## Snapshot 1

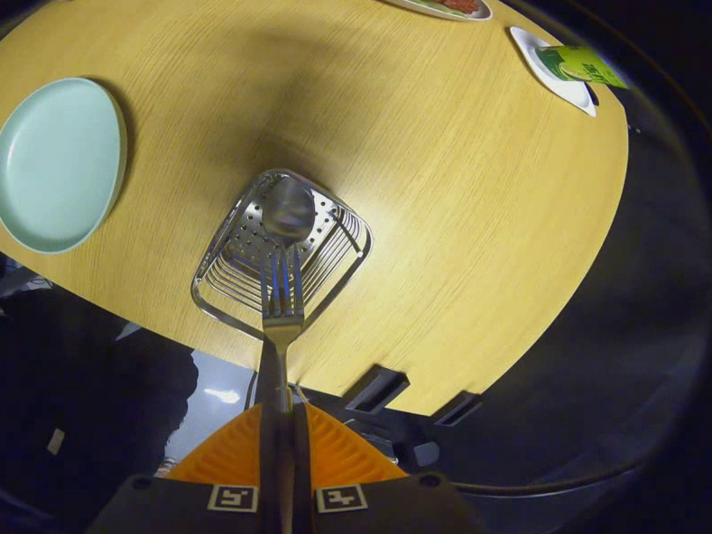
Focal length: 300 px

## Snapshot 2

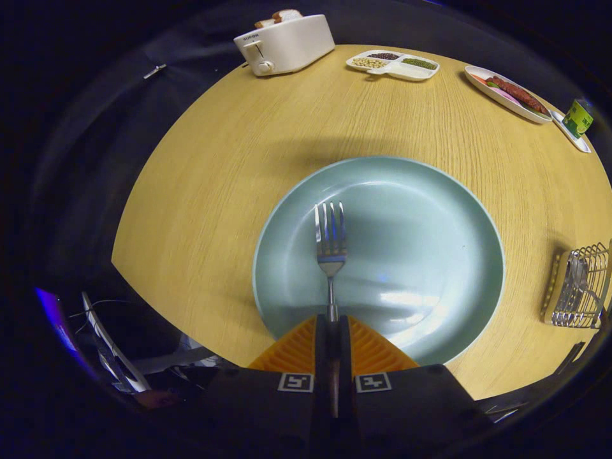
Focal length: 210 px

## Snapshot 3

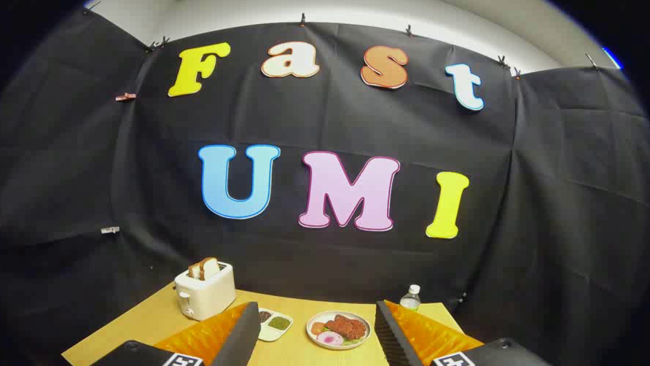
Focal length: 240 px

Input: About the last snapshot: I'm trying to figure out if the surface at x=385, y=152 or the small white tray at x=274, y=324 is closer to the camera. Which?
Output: The small white tray at x=274, y=324.
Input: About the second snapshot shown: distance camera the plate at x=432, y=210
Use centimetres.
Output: 15.7 centimeters.
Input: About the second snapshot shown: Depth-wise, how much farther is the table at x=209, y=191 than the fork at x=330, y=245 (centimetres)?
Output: 8.2 centimeters.
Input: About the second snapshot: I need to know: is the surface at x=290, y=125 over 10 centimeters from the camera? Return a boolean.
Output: True
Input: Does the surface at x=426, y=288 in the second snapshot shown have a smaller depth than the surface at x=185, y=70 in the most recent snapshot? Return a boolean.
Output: True
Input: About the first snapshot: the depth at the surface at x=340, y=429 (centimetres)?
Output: 10.4 centimeters.
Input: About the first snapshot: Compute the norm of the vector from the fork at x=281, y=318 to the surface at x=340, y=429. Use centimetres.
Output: 8.2 centimeters.
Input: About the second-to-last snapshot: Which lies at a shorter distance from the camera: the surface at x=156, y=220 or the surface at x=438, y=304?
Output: The surface at x=438, y=304.
